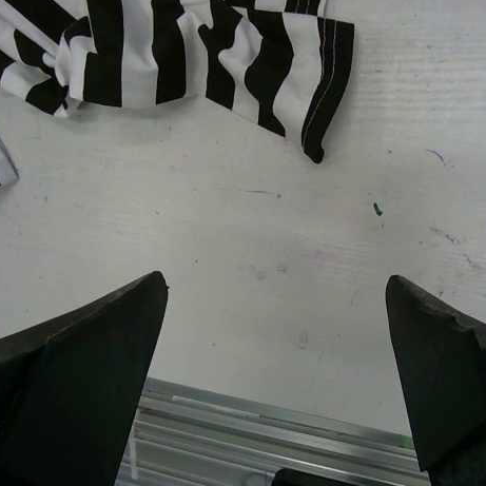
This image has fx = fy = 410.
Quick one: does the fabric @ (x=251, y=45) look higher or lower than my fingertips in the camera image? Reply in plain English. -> The fabric @ (x=251, y=45) is higher in the camera image.
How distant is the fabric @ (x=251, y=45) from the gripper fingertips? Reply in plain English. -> Measured at the fingertips, my distance to the fabric @ (x=251, y=45) is 14.4 cm.
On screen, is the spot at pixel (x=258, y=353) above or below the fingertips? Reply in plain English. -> The spot at pixel (x=258, y=353) appears below the fingertips in the picture.
